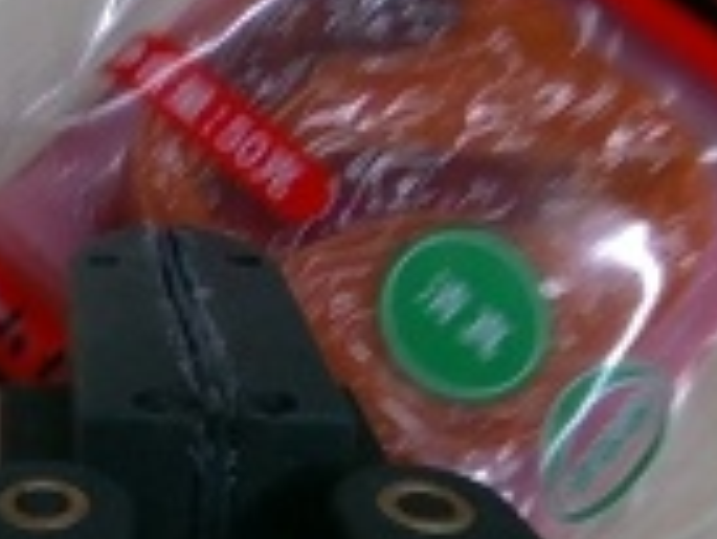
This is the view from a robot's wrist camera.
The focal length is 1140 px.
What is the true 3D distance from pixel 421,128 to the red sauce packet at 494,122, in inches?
0.3 in.
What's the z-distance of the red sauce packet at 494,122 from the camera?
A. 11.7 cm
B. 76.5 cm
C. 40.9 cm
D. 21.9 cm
A
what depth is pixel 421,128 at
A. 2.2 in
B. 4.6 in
B
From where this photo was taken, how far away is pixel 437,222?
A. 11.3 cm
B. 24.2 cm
A
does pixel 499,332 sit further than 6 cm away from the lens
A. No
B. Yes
B
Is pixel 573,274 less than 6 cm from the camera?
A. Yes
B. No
B
